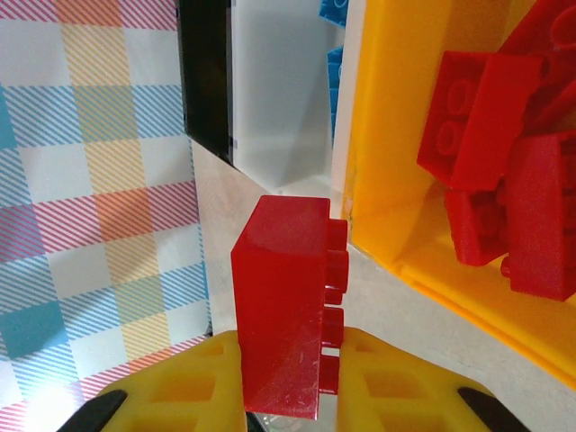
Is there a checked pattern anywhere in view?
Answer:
Yes, there is a colourful checked pattern on the left.
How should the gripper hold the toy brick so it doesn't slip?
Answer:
Grip it firmly by opposite sides
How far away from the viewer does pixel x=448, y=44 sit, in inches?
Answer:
5.6 inches
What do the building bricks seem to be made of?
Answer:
Hard, shiny plastic
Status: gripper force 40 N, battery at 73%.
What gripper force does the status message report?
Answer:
The reported gripper force is 40 N.
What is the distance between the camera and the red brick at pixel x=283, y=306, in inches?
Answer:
2.9 inches
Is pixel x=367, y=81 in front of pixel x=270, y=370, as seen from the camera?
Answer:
no
